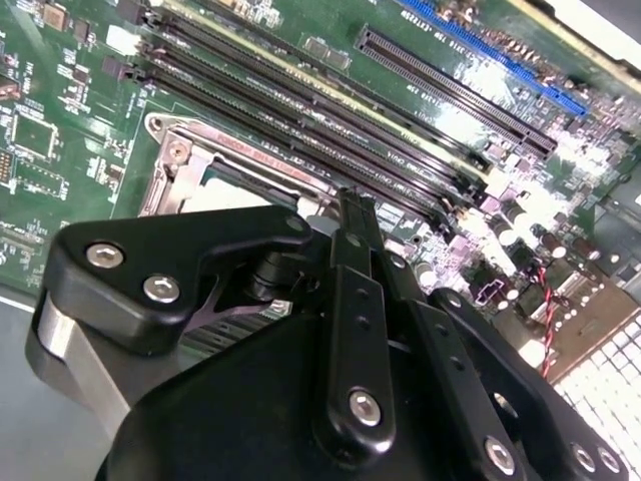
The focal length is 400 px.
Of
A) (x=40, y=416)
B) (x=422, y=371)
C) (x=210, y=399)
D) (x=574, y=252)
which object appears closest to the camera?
(x=210, y=399)

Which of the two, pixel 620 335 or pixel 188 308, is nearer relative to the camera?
pixel 188 308

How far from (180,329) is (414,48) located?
5.20 inches

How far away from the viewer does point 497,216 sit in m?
0.184

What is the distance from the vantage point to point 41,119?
0.536 ft

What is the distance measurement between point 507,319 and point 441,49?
0.448 ft

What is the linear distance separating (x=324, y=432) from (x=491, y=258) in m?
0.160

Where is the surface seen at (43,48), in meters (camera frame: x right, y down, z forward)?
(-0.106, -0.073, 0.150)

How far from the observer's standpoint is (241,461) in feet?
0.179

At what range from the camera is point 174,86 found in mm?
153

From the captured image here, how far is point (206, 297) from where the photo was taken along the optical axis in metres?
0.097

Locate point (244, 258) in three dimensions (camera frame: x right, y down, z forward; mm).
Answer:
(-19, 5, 100)

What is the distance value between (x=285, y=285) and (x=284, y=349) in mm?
36

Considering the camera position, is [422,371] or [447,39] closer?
[422,371]

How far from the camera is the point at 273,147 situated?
0.549ft

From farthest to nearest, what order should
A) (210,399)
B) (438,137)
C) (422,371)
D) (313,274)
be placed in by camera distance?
(438,137) > (313,274) > (422,371) > (210,399)

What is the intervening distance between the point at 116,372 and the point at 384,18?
0.141 m

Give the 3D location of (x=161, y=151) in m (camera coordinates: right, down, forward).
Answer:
(-0.066, -0.036, 0.165)

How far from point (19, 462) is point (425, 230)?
0.295 meters

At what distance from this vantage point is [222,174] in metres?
0.169

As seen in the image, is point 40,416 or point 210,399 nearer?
point 210,399

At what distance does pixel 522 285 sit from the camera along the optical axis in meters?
0.201

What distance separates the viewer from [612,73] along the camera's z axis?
3.42 inches
